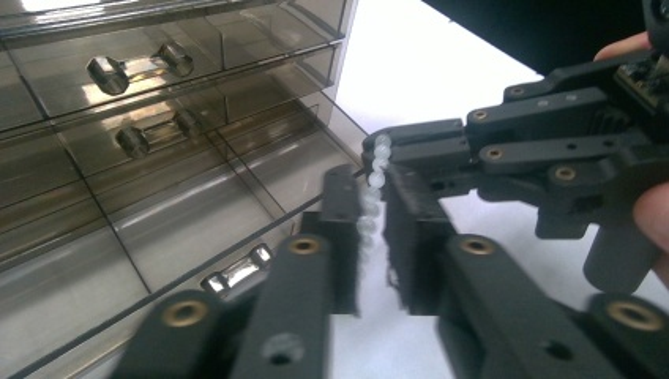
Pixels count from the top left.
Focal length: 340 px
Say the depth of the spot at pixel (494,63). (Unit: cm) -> Depth: 38.5 cm.
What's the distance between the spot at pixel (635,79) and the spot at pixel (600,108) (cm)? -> It comes to 1.3 cm.
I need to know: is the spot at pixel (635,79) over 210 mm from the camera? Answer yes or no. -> no
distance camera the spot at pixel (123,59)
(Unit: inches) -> Looks like 5.0 in.
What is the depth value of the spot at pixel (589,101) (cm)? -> The depth is 12.7 cm.
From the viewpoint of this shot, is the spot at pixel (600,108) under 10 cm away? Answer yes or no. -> no
